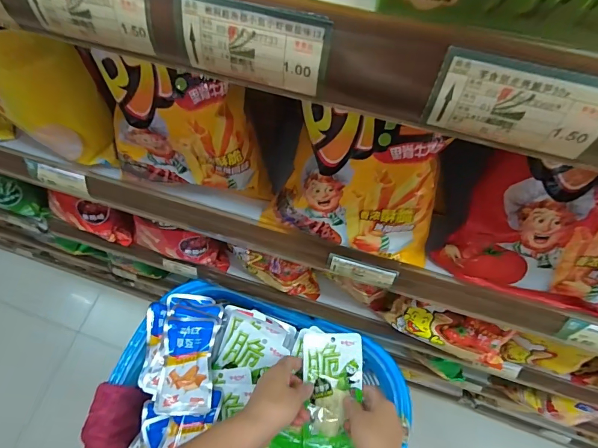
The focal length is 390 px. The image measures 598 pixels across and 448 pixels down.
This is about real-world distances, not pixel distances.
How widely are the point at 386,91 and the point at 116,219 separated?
0.513 metres

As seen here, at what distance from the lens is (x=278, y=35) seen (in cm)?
15.0

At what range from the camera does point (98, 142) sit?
1.162 ft

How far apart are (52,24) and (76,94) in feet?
0.523

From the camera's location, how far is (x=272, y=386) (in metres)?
0.471

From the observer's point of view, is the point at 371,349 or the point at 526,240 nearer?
the point at 526,240

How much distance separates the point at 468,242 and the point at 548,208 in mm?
62

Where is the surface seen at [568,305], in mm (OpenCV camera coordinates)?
(218, 66, 319)

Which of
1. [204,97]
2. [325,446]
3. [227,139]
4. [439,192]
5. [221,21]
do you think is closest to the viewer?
[221,21]

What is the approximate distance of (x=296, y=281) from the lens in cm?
53.7

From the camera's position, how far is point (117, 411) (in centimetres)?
53.0

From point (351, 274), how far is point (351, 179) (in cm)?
12.2

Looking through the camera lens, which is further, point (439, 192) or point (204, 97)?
point (439, 192)

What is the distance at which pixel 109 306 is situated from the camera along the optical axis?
4.265 ft

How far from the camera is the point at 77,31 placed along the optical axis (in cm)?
17.5

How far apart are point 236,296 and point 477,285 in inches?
15.51

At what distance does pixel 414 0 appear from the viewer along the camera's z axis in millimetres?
133

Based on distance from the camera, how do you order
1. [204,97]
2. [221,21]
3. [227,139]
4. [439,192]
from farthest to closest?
[439,192], [227,139], [204,97], [221,21]

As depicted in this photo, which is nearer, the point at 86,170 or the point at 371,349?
the point at 86,170

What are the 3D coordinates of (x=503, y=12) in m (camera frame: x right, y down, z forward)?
(0.068, -0.071, 0.129)

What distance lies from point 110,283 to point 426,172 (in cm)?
112.2

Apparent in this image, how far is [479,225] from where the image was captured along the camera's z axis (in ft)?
1.000

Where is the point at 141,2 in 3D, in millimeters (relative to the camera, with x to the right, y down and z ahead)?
(-65, -91, 156)
